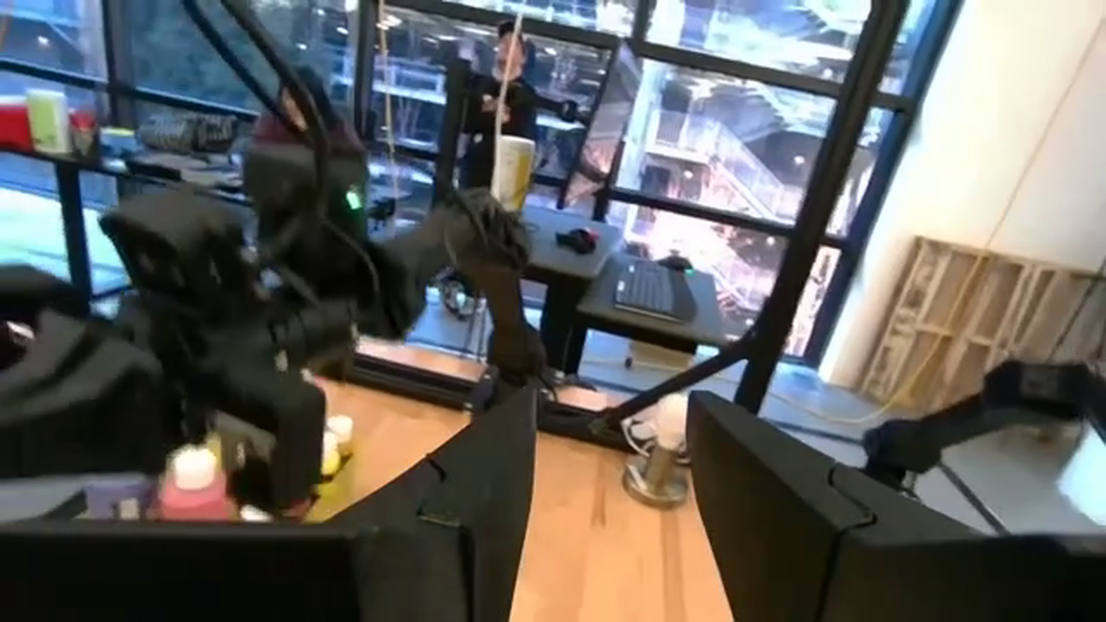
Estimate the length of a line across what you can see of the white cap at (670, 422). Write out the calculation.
Actual size ≈ 7.9 cm
Endpoints: (669, 450), (672, 394)
Size in the image = √((672 - 669)² + (450 - 394)²) = 56 px
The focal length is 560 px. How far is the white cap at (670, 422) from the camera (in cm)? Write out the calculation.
Distance from the camera = focal length · actual size / size in the image = 560 · 7.9 / 56 = 79.0 cm
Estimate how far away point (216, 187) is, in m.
2.044
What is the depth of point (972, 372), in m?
3.459
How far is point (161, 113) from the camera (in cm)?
356.2
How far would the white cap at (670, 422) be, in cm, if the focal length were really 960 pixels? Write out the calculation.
Distance from the camera = focal length · actual size / size in the image = 960 · 7.9 / 56 = 135.4 cm
